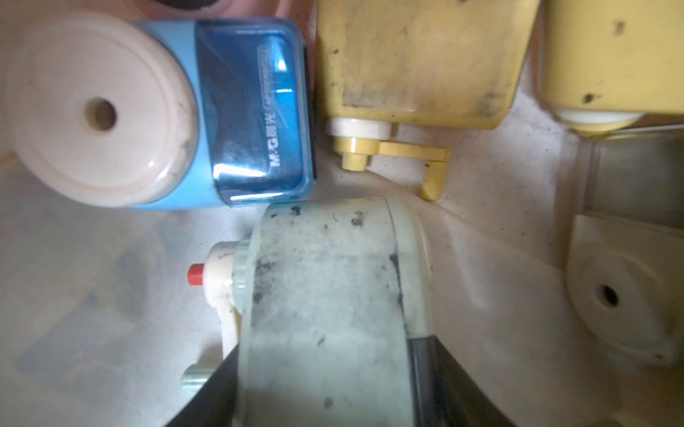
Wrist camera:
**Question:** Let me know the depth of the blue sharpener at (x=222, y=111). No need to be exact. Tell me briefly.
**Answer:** The depth is 74 mm.

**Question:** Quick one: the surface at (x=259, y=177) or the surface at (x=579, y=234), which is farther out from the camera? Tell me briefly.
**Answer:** The surface at (x=579, y=234) is the farther one.

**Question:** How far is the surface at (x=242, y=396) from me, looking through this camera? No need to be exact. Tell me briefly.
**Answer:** That's 63 mm.

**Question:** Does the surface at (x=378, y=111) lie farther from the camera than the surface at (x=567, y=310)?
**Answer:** Nope.

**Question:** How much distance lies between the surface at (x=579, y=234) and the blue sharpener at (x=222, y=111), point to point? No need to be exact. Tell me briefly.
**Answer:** 160 mm

